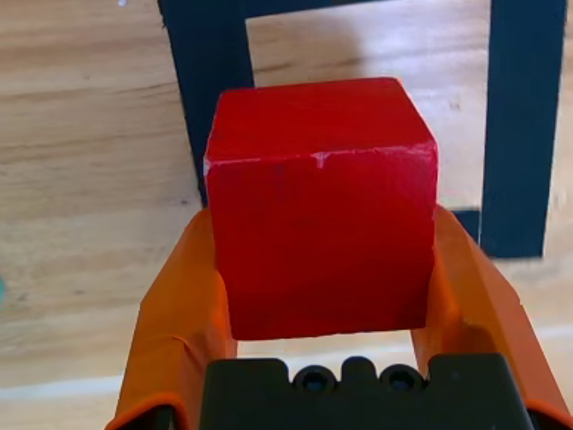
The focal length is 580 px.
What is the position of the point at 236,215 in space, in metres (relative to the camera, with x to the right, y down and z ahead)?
(-0.009, 0.000, 0.106)

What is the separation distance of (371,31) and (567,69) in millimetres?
55

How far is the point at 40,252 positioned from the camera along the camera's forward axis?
0.172 meters

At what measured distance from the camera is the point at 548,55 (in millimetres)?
152

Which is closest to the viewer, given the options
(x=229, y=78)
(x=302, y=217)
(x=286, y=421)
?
(x=286, y=421)

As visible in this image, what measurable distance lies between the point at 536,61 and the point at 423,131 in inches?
2.70

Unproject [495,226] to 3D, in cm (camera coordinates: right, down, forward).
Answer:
(6.3, 0.3, 17.5)

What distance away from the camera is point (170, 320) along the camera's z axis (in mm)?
102

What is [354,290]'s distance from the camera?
0.372ft

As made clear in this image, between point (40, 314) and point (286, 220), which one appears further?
point (40, 314)

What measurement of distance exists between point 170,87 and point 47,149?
0.039 m

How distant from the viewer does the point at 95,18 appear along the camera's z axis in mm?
142

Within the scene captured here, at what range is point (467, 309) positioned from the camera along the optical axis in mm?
99

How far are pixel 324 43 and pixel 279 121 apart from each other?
4.4cm

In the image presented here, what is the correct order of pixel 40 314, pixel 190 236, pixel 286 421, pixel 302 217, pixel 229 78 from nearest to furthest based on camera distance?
1. pixel 286 421
2. pixel 302 217
3. pixel 190 236
4. pixel 229 78
5. pixel 40 314

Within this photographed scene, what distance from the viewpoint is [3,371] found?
19.2cm

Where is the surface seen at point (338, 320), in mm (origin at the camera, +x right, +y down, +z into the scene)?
(10, 21, 118)

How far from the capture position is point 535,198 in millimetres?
171

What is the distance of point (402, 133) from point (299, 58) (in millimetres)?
55

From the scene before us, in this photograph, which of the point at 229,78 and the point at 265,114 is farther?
the point at 229,78

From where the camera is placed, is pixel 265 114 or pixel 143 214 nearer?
pixel 265 114

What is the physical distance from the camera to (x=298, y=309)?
11.6 centimetres

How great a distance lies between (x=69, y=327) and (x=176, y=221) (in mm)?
52
